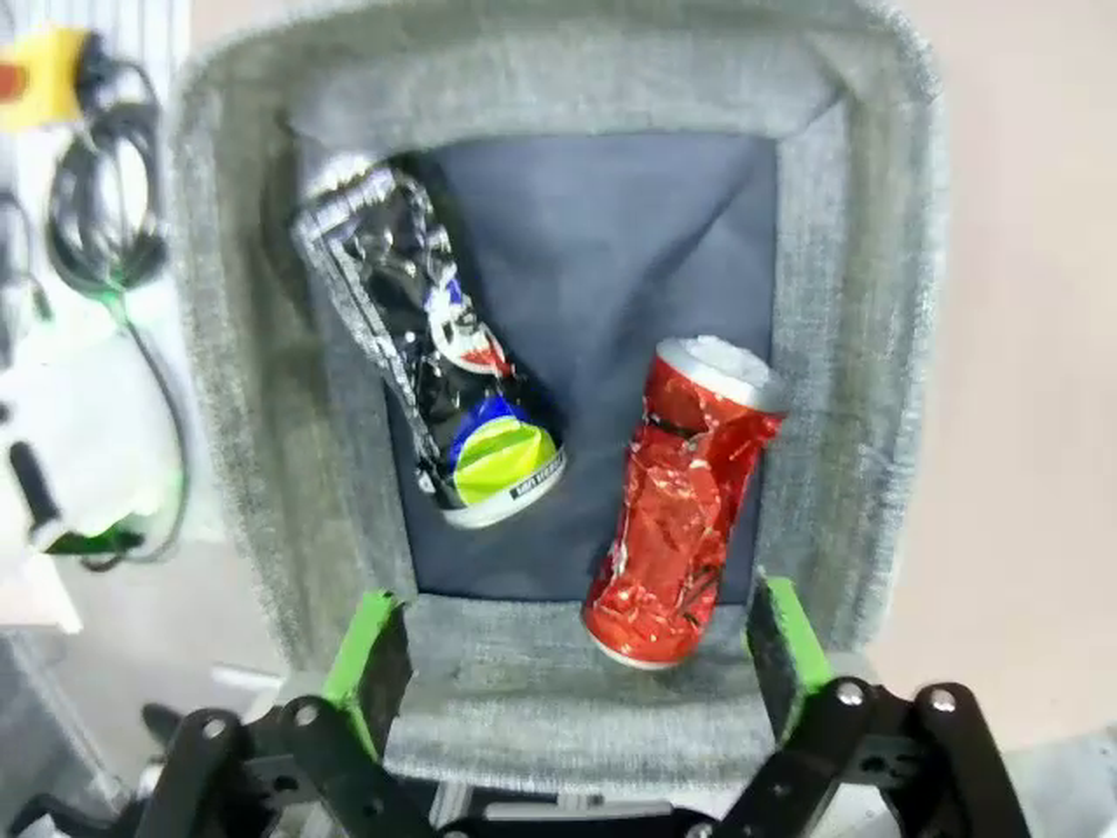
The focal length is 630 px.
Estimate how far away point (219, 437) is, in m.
0.191
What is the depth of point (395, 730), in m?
0.258
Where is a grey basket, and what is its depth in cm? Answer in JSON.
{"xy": [859, 334], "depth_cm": 20.3}
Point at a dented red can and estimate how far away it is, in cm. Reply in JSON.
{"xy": [681, 507], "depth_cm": 21.0}
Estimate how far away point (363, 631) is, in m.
0.121
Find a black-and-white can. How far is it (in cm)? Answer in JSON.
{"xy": [438, 386], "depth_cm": 22.3}
